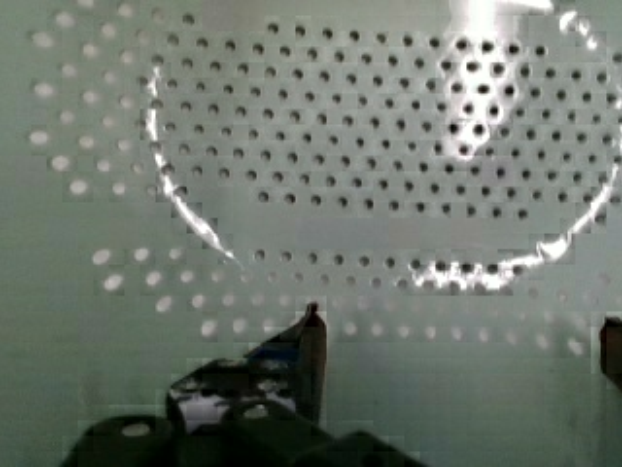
closest to cam between point [430, 359] and point [199, 434]? Answer: point [199, 434]
closest to cam between point [251, 429] and point [595, 115]? Answer: point [251, 429]
Estimate the camera's range to point [560, 388]. Answer in inches. Answer: 7.3 inches
How far is point [409, 421] from me, looking through this camera? Answer in inches. Answer: 7.4 inches
Determine whether point [397, 144] is located at a distance greater than 10 inches from the camera. Answer: no
